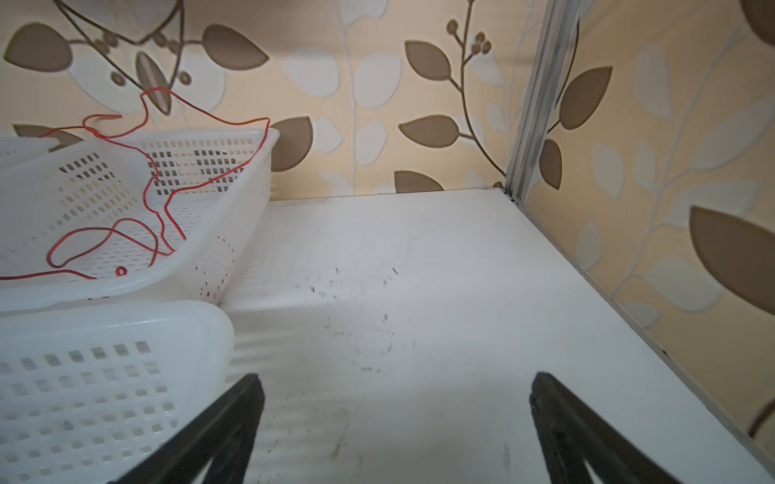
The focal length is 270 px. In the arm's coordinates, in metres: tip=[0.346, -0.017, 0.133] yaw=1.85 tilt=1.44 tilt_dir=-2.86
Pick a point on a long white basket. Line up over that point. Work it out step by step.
Long white basket: at (111, 374)
Where the gripper would land: below the picture
Gap right in the picture ≈ -0.154 m
Gap up in the picture ≈ 0.034 m
Picture right, in the arm's axes = (cos(yaw), sin(yaw)) = (cos(1.85), sin(1.85)) = (-0.276, 0.961)
Picture up, in the arm's axes = (-sin(yaw), cos(yaw)) = (-0.961, -0.276)
Move = gap right × picture right + gap up × picture up = -0.154 × (-0.276, 0.961) + 0.034 × (-0.961, -0.276) = (0.010, -0.157) m
New position = tip + move = (0.346, -0.017) + (0.010, -0.157) = (0.356, -0.174) m
Distance to move = √(0.010² + (-0.157)²) = 0.157 m
Lined up already (within 0.02 m)? 0.157 ≥ 0.02, so no
